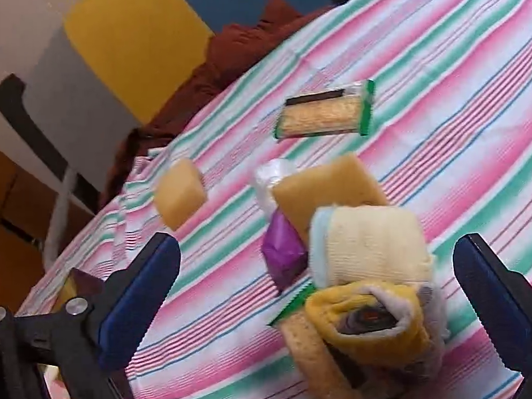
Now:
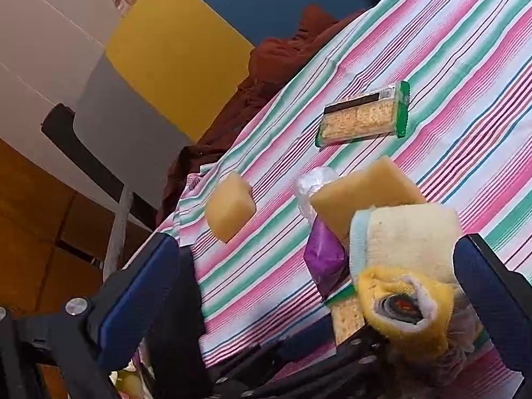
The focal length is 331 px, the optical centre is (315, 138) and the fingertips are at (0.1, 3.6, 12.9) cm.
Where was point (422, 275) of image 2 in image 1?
[383, 281]
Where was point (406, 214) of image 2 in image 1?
[367, 216]
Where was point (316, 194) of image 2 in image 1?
[277, 185]
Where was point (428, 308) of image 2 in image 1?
[402, 309]
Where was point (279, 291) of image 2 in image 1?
[232, 282]
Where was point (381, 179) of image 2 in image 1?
[345, 174]
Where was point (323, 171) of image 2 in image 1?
[281, 163]
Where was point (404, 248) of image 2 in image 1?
[365, 251]
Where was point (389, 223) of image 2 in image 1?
[349, 226]
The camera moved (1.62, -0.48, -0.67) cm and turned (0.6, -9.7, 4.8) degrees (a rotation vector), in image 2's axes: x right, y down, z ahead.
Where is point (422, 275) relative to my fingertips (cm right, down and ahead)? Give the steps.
Same point in image 1: (383, 281)
Lens distortion: too large to triangulate
Depth by eye ~ 15.6 cm
Right of the camera ~ 5.6 cm
Down from the camera ~ 7.2 cm
Offset = (right, down, depth) - fingertips = (5.6, 7.2, 15.6) - (0.1, 3.6, 12.9) = (5.5, 3.6, 2.7) cm
Between the fingers? no
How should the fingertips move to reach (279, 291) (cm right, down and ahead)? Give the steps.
Same point in image 1: (232, 282)
Lens distortion: too large to triangulate
Depth by eye ~ 29.4 cm
Right of the camera ~ -3.4 cm
Down from the camera ~ 14.8 cm
Offset = (right, down, depth) - fingertips = (-3.4, 14.8, 29.4) - (0.1, 3.6, 12.9) = (-3.5, 11.2, 16.5) cm
Between the fingers? no
